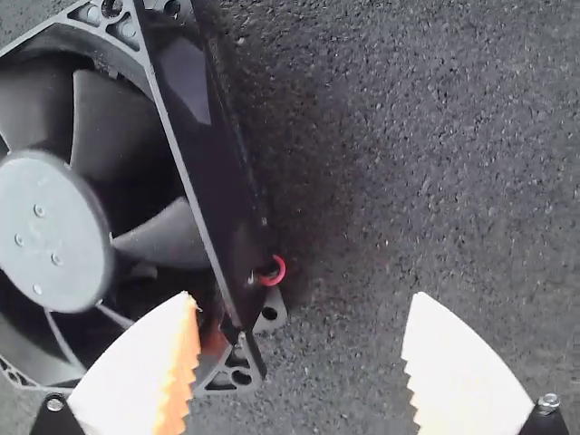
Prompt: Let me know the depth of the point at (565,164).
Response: I'd estimate 11.8 cm.

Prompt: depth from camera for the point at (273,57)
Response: I'd estimate 12.3 cm.

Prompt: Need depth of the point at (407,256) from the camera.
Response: Close to 13.6 cm.

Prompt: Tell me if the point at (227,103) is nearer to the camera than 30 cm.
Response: Yes.

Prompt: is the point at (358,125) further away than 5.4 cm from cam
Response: Yes.

